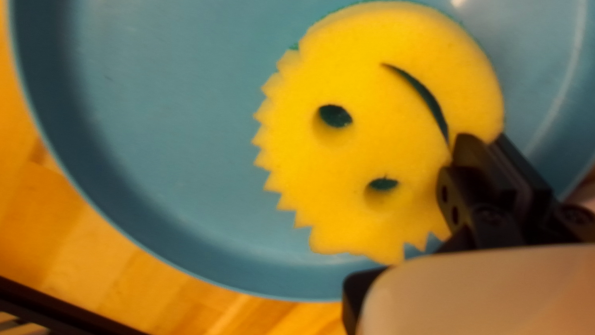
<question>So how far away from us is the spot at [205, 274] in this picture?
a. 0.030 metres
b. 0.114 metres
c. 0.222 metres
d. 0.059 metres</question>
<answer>c</answer>
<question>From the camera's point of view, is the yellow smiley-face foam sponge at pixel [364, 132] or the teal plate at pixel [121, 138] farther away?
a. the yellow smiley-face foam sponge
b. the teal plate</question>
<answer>b</answer>
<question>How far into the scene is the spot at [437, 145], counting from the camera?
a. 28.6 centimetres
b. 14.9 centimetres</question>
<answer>b</answer>
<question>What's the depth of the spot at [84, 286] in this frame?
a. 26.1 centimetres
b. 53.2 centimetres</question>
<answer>a</answer>
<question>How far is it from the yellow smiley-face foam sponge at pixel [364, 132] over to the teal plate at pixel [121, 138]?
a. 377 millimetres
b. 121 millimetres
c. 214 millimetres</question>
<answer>b</answer>
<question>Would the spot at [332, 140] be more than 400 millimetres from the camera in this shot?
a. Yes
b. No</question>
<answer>b</answer>
